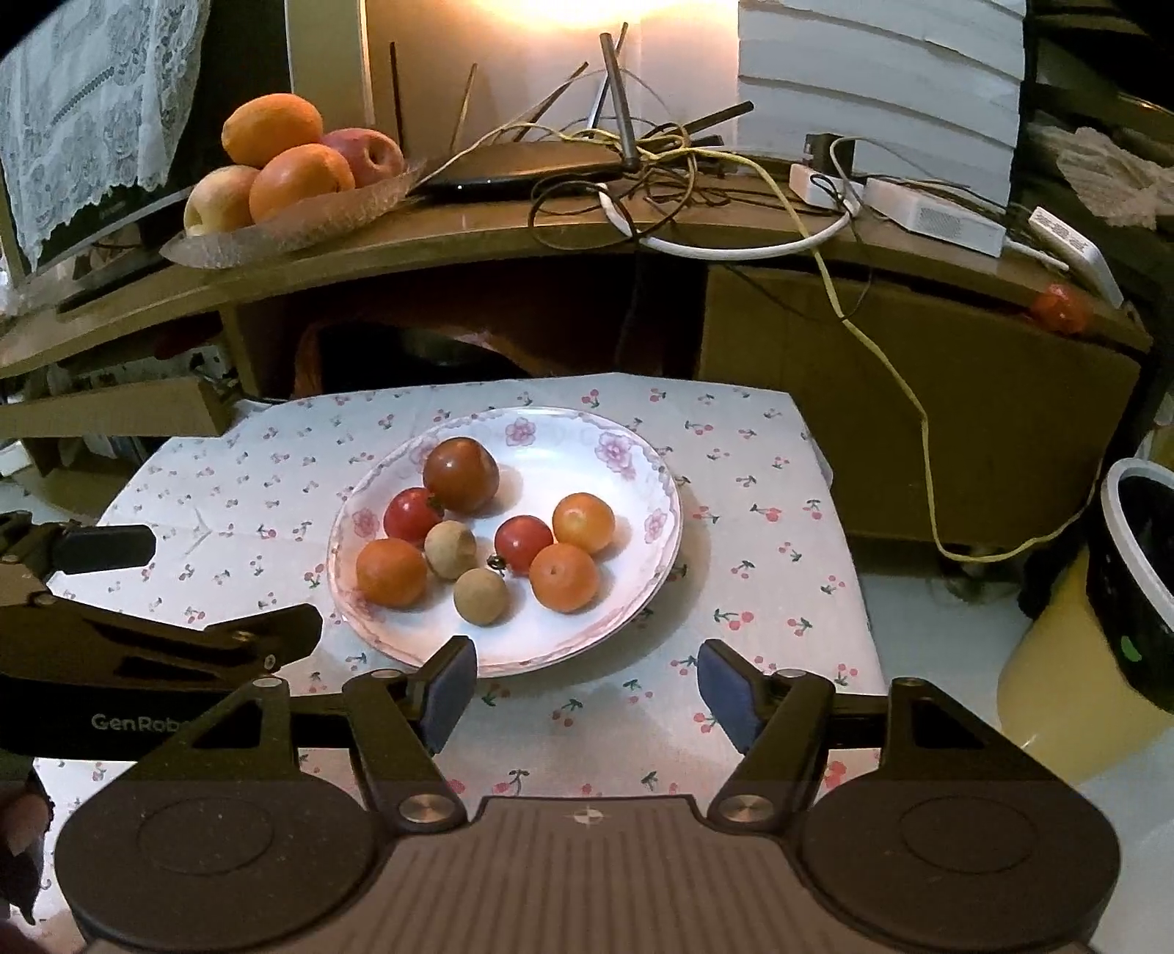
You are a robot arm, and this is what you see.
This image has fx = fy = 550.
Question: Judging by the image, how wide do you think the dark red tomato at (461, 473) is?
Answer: 0.036 m

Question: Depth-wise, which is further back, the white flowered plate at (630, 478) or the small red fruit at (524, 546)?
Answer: The white flowered plate

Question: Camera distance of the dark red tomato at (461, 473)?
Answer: 0.281 m

